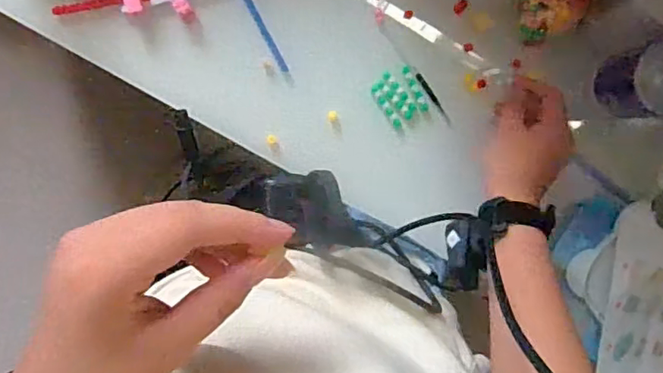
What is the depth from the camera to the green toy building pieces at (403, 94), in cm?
57.8
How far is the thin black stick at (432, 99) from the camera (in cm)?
57.8
